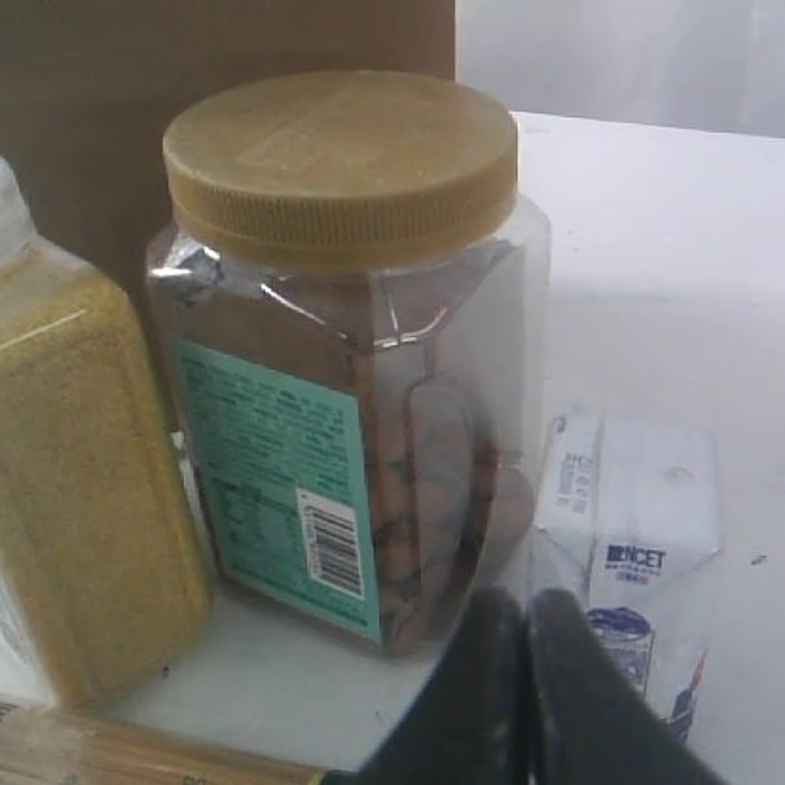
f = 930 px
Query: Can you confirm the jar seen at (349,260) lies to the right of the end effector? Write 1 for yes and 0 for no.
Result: 0
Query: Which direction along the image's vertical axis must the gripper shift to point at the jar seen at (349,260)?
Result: up
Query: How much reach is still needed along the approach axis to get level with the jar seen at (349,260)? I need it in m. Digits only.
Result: 0.129
